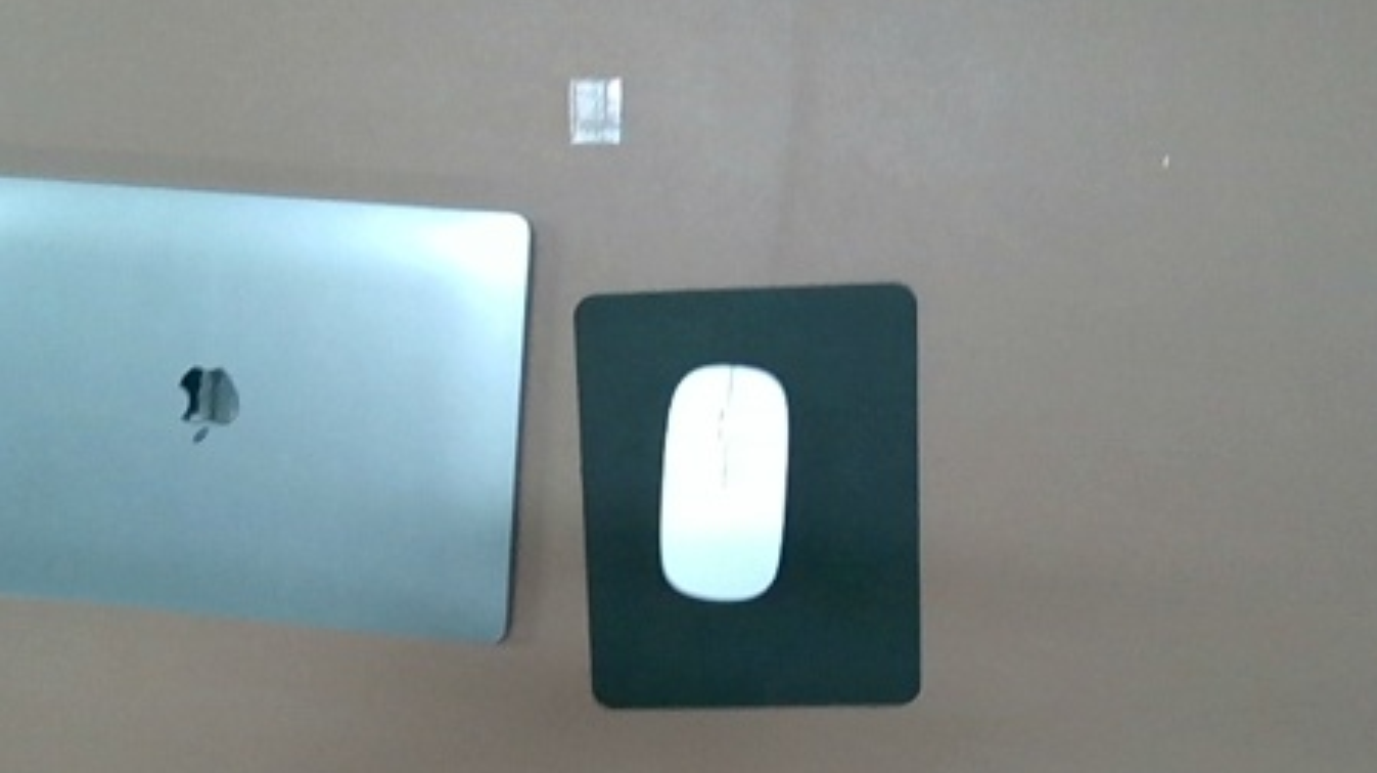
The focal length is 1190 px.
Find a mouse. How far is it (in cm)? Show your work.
Position in the image: (725, 476)
Edges: (723, 363), (723, 599)
Span in the image = 599 - 363 = 236 px
True span: about 11.6 cm
Depth = focal length * true span / span in the image = 1190 * 11.6 / 236 = 58.5 cm
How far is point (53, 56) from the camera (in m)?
0.57
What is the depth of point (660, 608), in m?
0.59
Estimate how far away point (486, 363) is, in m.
0.57
